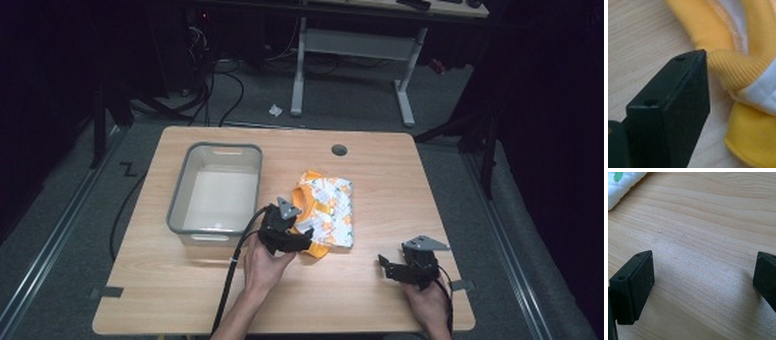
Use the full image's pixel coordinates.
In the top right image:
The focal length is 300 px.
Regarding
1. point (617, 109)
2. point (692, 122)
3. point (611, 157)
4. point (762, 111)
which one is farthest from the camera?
point (617, 109)

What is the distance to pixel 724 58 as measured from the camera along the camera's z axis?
0.468ft

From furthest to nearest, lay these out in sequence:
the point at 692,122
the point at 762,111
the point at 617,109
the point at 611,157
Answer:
the point at 617,109 → the point at 762,111 → the point at 692,122 → the point at 611,157

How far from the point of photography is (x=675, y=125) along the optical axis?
79mm

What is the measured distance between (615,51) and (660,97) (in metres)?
0.133

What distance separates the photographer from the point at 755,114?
147mm

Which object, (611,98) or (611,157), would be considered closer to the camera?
(611,157)

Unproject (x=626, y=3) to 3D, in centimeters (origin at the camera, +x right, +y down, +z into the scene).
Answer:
(-4.2, -5.5, 21.9)

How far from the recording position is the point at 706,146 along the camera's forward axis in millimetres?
166

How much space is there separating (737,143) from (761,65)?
0.040 meters

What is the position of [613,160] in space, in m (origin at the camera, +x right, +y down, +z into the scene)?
(-0.014, 0.014, 0.066)

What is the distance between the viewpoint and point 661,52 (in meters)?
0.196

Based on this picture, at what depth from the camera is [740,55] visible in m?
0.143

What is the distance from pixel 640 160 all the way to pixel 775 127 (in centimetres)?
8.3

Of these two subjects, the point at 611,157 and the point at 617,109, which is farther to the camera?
the point at 617,109

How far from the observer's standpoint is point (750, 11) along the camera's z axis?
15.7cm

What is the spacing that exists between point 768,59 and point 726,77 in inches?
0.83

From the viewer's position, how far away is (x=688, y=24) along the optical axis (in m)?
0.180

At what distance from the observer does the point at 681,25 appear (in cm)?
20.3

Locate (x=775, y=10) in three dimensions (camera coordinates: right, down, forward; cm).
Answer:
(4.3, -3.8, 15.3)

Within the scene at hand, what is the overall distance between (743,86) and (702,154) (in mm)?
47
